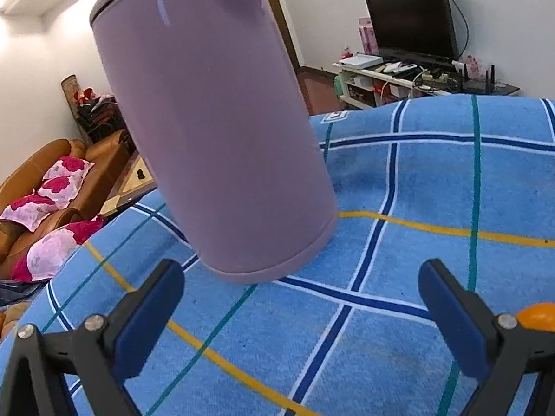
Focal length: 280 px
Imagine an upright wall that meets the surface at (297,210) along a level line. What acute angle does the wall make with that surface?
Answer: 4°.
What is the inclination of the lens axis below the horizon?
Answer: 35°.
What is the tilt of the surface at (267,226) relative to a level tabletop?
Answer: 85°.
